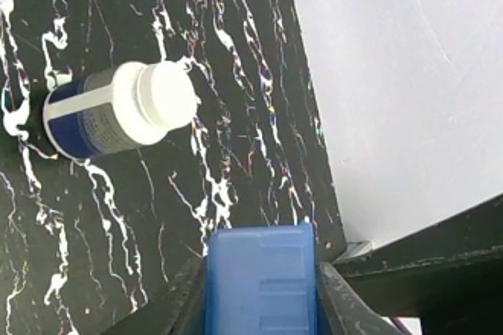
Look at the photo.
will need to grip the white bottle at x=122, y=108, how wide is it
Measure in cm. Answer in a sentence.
The true width of the white bottle at x=122, y=108 is 4.6 centimetres.
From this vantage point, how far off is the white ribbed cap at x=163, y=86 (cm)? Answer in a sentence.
The distance between the lens and the white ribbed cap at x=163, y=86 is 34.0 centimetres.
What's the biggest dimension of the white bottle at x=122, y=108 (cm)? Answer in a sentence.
The estimate for the length of the white bottle at x=122, y=108 is 9.5 centimetres.
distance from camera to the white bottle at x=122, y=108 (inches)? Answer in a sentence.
From the viewpoint of this photo, the white bottle at x=122, y=108 is 13.3 inches away.
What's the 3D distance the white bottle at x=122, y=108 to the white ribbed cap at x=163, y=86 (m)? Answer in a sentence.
In the real scene, the white bottle at x=122, y=108 and the white ribbed cap at x=163, y=86 are separated by 0.027 metres, point to point.
